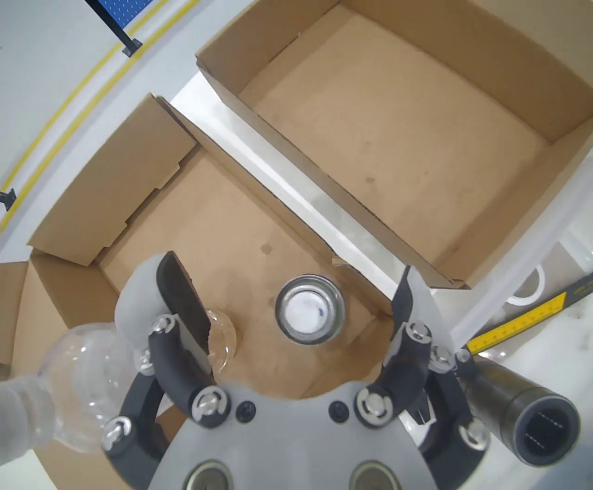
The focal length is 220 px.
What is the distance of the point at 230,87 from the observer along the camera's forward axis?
0.254 metres

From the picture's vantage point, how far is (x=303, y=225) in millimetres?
179

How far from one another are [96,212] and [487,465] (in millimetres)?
472

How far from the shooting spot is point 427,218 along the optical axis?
0.216m

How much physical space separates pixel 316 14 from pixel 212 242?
310 millimetres

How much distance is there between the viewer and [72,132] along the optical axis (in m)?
1.447

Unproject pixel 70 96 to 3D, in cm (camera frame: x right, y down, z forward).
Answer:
(-162.1, -115.8, 145.3)

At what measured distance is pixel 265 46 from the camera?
0.248 metres

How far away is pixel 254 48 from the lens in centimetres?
24.1

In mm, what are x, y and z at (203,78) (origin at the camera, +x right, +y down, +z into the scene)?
(-118, -235, 283)

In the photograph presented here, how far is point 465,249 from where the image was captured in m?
0.194

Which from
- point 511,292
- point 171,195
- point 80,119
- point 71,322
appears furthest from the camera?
point 80,119

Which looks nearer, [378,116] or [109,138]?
[109,138]

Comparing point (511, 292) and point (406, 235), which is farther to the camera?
point (406, 235)

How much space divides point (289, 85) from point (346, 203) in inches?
6.99

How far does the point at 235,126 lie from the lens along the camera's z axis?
265 mm

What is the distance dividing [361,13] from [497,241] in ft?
1.033

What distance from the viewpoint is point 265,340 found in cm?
22.7

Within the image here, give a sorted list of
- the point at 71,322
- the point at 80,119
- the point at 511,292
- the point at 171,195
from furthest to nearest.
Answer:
the point at 80,119, the point at 171,195, the point at 71,322, the point at 511,292

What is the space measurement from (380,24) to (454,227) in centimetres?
26.2

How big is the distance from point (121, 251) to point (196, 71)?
1566 mm

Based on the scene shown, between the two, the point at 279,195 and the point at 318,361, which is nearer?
the point at 318,361

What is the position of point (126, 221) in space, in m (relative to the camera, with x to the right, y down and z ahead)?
(-0.199, -0.041, 0.258)
